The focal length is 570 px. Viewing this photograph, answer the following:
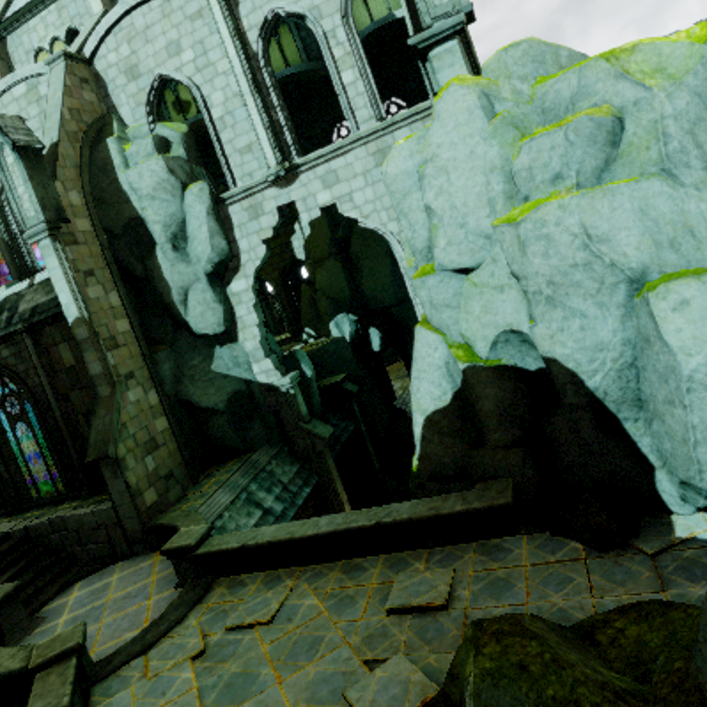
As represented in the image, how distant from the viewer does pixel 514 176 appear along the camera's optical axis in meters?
10.1

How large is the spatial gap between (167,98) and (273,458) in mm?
26385

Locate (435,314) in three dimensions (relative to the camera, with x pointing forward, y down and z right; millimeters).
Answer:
(12039, -875, 1663)

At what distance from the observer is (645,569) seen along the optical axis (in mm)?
9073

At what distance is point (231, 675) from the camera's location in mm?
9684

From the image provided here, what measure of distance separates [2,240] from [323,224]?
54.5ft

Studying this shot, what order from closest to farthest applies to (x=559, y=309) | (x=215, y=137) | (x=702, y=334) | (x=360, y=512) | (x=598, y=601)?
(x=702, y=334) → (x=598, y=601) → (x=559, y=309) → (x=360, y=512) → (x=215, y=137)

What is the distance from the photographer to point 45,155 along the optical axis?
16252 mm

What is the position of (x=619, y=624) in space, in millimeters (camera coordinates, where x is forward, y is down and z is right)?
(5948, 2572, 2527)

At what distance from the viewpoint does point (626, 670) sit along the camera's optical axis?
5.42 meters

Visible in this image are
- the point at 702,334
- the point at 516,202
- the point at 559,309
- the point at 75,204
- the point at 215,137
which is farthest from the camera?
the point at 215,137

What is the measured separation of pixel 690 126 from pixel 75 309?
1485 cm

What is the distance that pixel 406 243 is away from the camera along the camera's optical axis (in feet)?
42.1

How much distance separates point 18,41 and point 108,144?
33.9 feet

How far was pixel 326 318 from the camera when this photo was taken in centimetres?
3213

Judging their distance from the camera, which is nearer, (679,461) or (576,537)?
(679,461)

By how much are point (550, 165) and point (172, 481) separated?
13.8 meters

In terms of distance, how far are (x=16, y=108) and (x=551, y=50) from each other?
18959mm

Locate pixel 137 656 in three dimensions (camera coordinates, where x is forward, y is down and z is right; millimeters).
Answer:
(11156, 5779, -4211)

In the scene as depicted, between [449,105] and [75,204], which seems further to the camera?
[75,204]

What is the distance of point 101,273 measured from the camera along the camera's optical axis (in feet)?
54.5

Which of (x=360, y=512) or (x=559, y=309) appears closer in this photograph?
(x=559, y=309)

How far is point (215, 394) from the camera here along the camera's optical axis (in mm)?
18782
